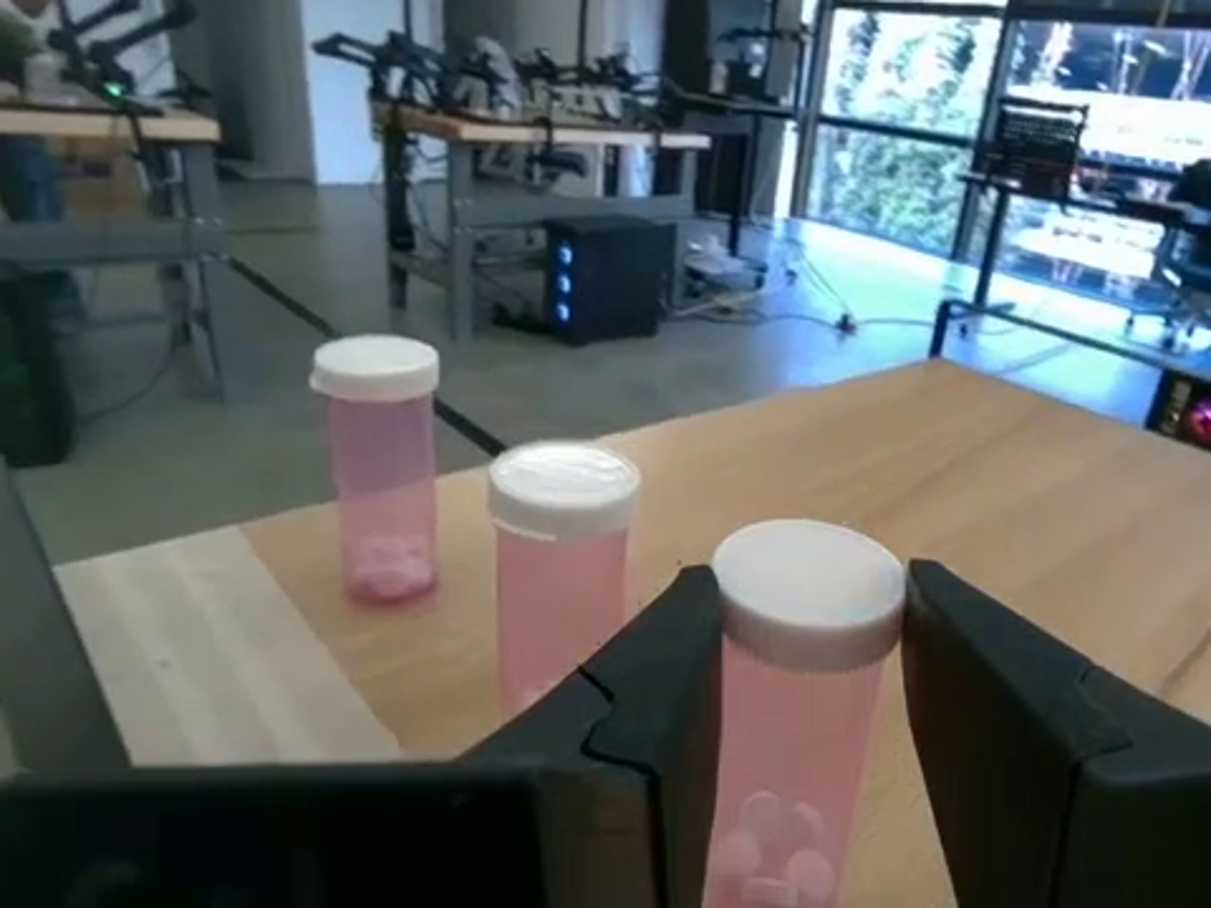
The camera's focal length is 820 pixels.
(1) With respect to the image's vertical axis, is the pink bottle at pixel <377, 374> displaced down or up from the white cap at pixel <813, 581>?
Solution: Up
(2) To put the white cap at pixel <813, 581> where the pink bottle is, should it go right or left in the photo?
Solution: Left
(3) Does sliding the pink bottle across to the white cap at pixel <813, 581> bring it closer to the camera or take it farther from the camera?
Solution: Closer
